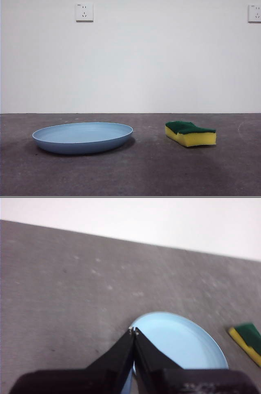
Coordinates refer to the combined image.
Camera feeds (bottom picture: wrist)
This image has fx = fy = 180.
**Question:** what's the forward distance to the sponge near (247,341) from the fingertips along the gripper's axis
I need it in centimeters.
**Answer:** about 25.3cm

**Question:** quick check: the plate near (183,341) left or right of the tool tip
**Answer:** right

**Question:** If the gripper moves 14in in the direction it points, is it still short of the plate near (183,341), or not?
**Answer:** nope

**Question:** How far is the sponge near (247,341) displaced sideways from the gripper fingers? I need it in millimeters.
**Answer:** right by 264mm

